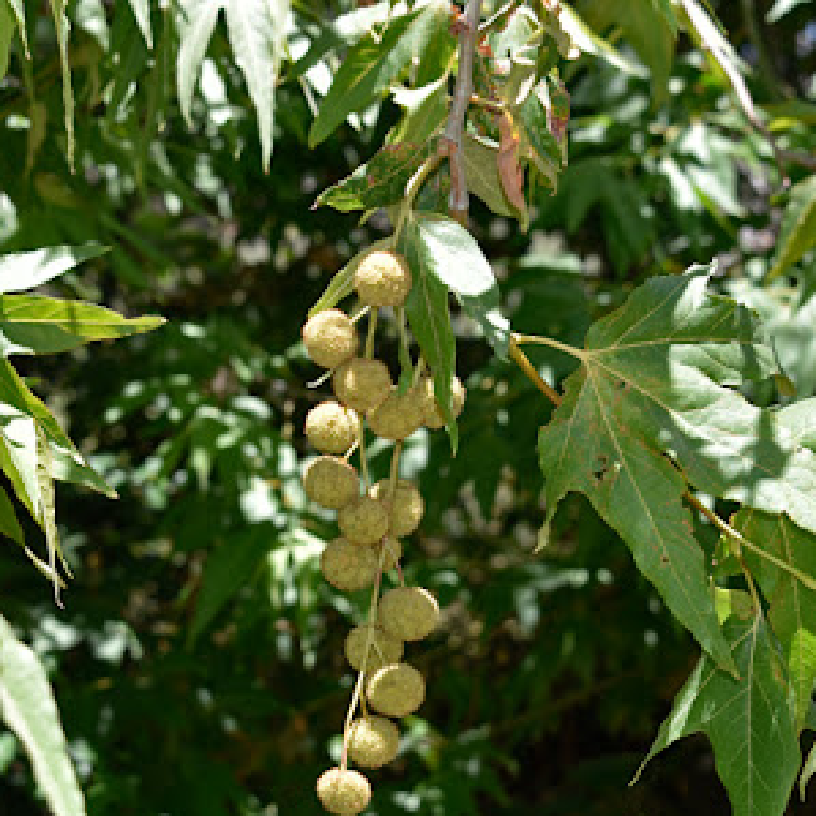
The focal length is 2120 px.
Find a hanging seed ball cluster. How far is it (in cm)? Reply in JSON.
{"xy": [369, 519], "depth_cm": 88.1}
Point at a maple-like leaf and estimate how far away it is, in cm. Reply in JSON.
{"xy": [689, 427], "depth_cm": 84.8}
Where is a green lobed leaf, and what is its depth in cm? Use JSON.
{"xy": [39, 738], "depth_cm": 68.1}
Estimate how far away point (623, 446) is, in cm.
85.5
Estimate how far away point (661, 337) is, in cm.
87.6
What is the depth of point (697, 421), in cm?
84.7
